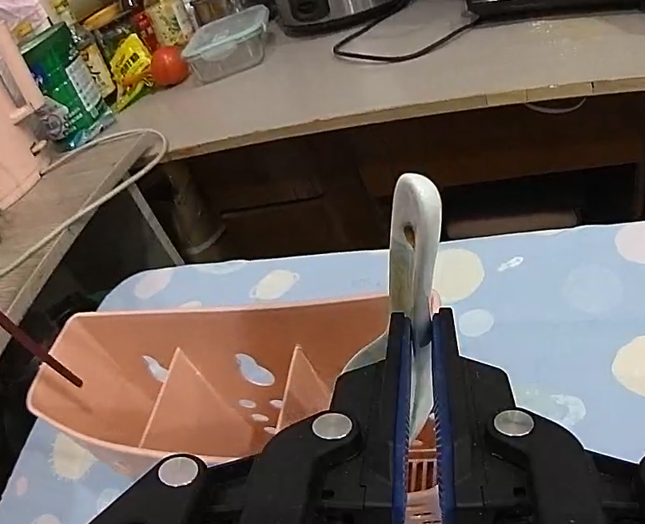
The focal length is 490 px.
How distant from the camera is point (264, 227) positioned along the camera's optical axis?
867 millimetres

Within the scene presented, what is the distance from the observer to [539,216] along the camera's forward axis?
0.970 metres

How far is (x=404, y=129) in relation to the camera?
62.3cm

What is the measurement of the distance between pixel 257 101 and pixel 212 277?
296mm

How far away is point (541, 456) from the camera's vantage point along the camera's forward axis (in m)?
0.067

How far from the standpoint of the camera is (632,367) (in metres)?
0.248

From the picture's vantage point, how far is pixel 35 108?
0.621 m

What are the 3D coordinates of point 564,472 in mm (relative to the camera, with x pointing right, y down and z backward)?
(34, 33, -63)

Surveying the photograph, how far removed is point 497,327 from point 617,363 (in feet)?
0.273

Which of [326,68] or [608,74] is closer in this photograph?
[608,74]

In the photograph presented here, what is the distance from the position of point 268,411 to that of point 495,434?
0.186 meters

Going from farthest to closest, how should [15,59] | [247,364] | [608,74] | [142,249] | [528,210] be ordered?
[528,210], [142,249], [15,59], [608,74], [247,364]

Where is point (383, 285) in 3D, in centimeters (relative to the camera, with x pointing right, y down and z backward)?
(4.7, 1.8, -38.3)

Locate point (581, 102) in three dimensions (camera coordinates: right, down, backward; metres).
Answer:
(0.325, -0.201, -0.544)

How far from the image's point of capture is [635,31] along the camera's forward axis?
1.594 ft

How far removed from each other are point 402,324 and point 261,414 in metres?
0.159

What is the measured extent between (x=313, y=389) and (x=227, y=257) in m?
0.753

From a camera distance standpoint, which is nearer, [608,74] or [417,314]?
[417,314]

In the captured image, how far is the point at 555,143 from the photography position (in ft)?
1.977

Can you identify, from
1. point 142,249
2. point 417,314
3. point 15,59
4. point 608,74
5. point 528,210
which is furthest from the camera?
point 528,210

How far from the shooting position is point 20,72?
1.933 ft

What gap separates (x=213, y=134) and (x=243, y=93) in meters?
0.108

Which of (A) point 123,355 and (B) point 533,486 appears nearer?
(B) point 533,486
